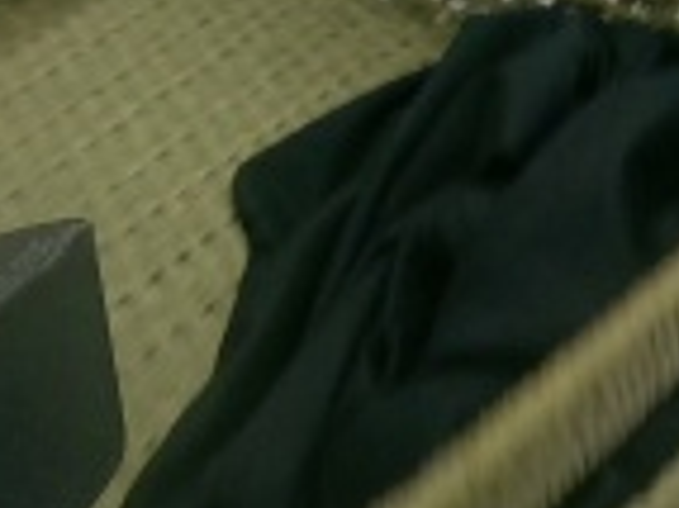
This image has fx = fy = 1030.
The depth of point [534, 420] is 12.7 centimeters.
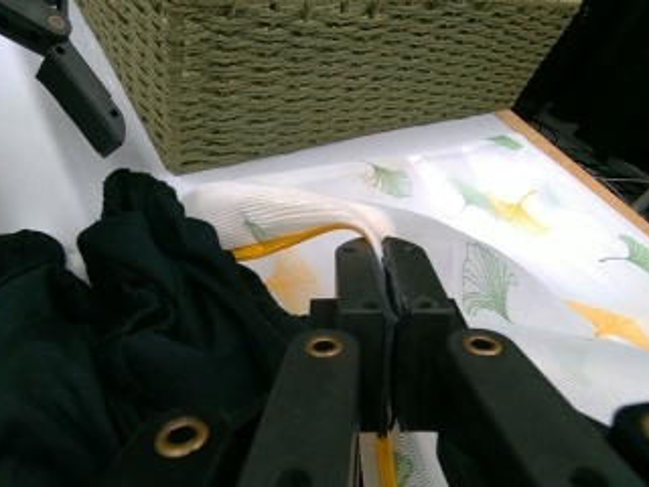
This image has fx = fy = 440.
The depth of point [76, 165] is 28.2 centimeters.
